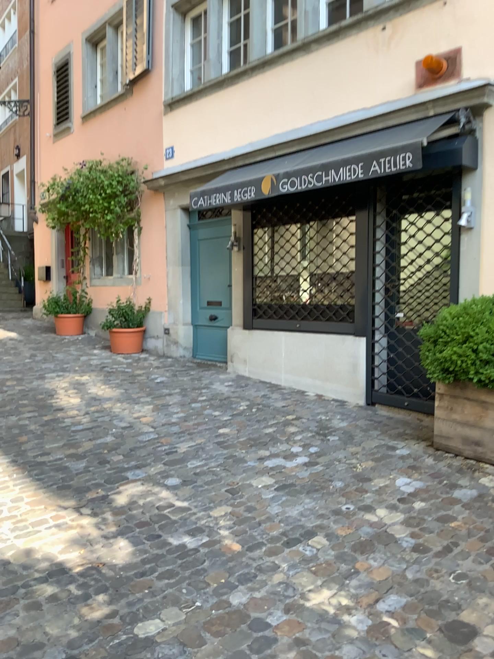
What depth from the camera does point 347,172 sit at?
446 cm

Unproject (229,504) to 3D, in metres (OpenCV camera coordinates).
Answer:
(-0.10, 0.97, 3.01)

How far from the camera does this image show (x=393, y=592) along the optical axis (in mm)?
2234

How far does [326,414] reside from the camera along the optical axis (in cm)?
489

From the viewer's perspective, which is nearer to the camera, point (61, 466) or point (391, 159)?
point (61, 466)

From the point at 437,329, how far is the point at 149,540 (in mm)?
2406

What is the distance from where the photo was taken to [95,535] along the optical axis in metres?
2.65

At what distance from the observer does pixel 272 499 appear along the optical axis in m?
3.08

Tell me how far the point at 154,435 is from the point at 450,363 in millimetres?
2229

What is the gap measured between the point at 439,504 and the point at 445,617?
3.38ft

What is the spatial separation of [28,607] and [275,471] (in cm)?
174

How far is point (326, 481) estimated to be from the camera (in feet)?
11.0

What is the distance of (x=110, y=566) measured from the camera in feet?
7.82

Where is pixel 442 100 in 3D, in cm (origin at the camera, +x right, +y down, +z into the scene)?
(155, -181, 435)

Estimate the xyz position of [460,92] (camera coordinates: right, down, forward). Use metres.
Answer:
(1.66, -1.83, 4.26)

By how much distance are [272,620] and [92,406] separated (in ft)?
10.7

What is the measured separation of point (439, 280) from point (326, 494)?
93.1 inches

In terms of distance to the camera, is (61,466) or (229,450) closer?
(61,466)

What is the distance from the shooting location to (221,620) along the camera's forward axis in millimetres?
2035

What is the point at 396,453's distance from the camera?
3.88 m
